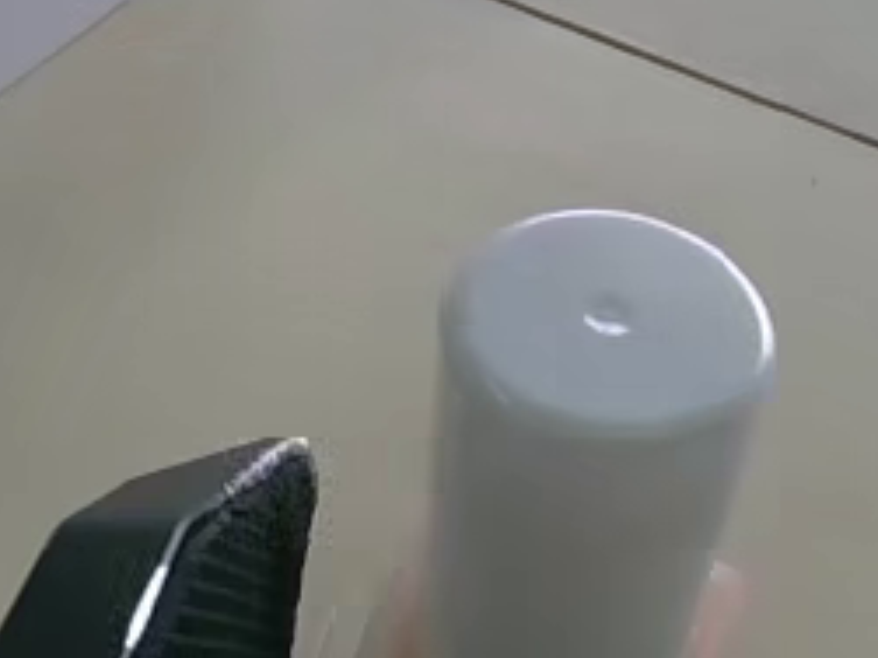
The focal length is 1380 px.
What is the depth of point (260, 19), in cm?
29.6
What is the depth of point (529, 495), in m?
0.096
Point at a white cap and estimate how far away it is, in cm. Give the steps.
Location: (606, 344)
Edges: (435, 476), (728, 495)
Size in pixels = sqrt((728 - 435)**2 + (495 - 476)**2) = 294 px
Real size ~ 2.2 cm
Depth = focal length * real size / size in pixels = 1380 * 2.2 / 294 = 10.3 cm
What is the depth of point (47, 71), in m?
0.278
